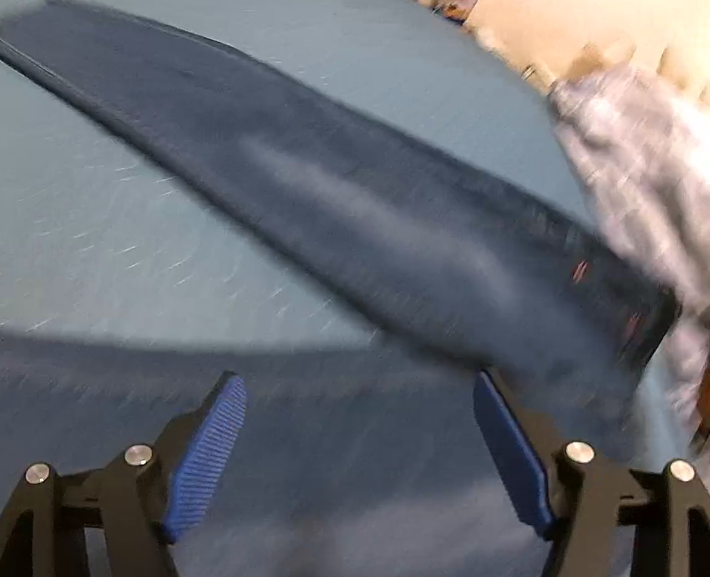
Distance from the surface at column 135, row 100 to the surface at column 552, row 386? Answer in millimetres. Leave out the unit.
476
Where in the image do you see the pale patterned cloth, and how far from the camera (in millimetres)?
column 676, row 193, 601mm
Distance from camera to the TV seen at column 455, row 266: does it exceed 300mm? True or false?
not visible
